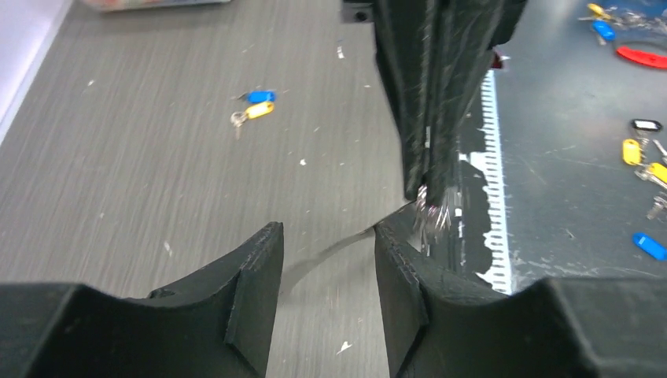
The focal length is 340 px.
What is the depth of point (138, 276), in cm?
49.7
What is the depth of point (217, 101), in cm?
60.6
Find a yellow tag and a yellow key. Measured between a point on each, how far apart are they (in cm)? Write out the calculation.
Yellow tag: at (260, 109), depth ≈ 59.5 cm
Yellow key: at (631, 145), depth ≈ 55.1 cm
Gap in the image plane ≈ 61.9 cm
Depth gap = 59.5 - 55.1 = 4.4 cm
Straight-line distance = √(gap in the image plane² + depth gap²) = √(61.9² + 4.4²) = 62.1 cm
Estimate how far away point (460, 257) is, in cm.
49.6
